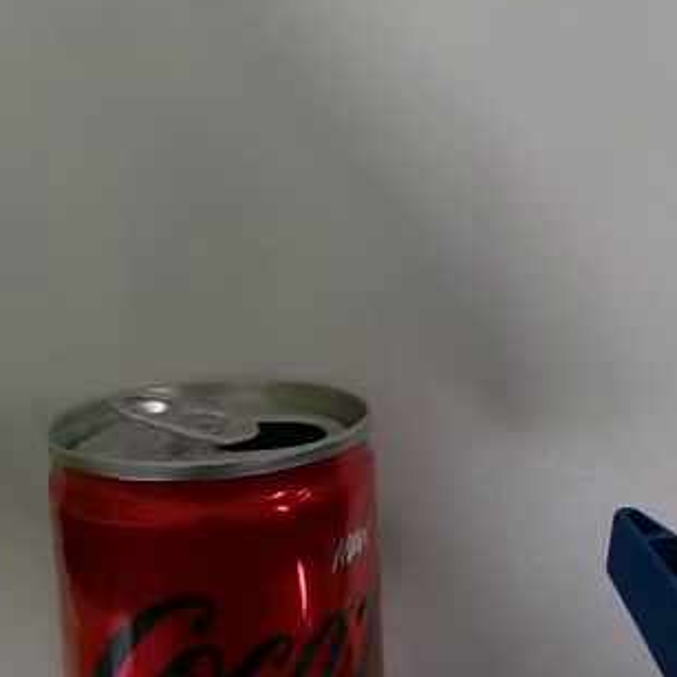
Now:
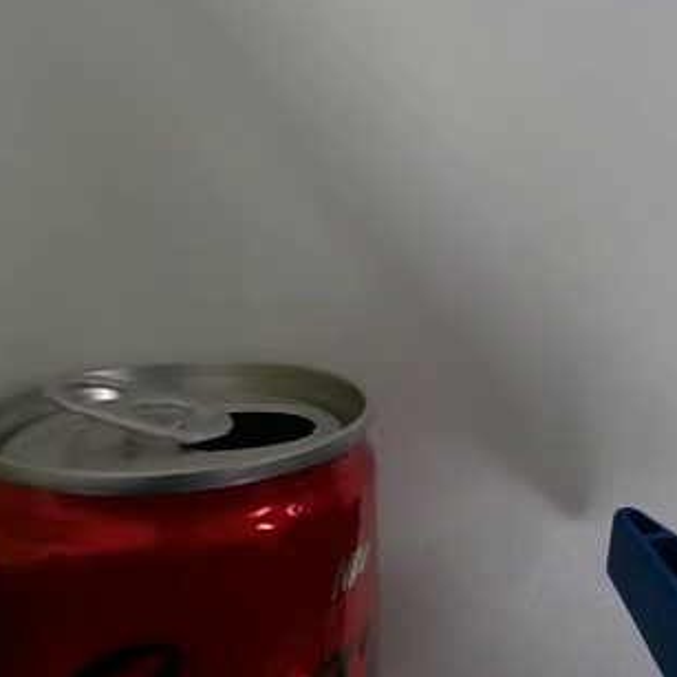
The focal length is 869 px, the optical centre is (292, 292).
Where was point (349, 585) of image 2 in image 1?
[348, 561]
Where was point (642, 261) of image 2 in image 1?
[621, 296]
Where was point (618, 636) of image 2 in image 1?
[605, 627]
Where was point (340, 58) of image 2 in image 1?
[356, 125]
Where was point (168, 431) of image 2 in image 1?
[207, 435]
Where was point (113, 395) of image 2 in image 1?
[164, 407]
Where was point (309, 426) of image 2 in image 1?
[319, 432]
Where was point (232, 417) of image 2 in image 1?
[258, 426]
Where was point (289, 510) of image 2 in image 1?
[300, 494]
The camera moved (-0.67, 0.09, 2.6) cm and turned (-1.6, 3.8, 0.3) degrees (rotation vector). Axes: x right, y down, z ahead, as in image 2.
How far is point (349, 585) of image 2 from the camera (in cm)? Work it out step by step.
Match in image 1: (348, 561)
Lens distortion: small
Without the rotation = (348, 561) rotated by (1.6, -3.8, -0.3) degrees = (291, 534)
Disparity in x = 291 - 349 = -58 px
Pixels from centre = 291 - 292 = -1 px
Depth = (focal length * move right - pixels from centre * move ahead) / disparity = (869 * (-0.67) - (-1) * 2.6) / (-58) = (-582.23 - (-2.6)) / (-58) = -579.63 / (-58) = 10.0 cm
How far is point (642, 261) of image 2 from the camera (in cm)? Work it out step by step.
Match in image 1: (621, 296)
Lens distortion: small
Without the rotation = (621, 296) rotated by (1.6, -3.8, -0.3) degrees = (557, 270)
Disparity in x = 557 - 642 = -85 px
Pixels from centre = 557 - 292 = 265 px
Depth = (focal length * move right - pixels from centre * move ahead) / disparity = (869 * (-0.67) - 265 * 2.6) / (-85) = (-582.23 - 689) / (-85) = -1271.23 / (-85) = 15.0 cm
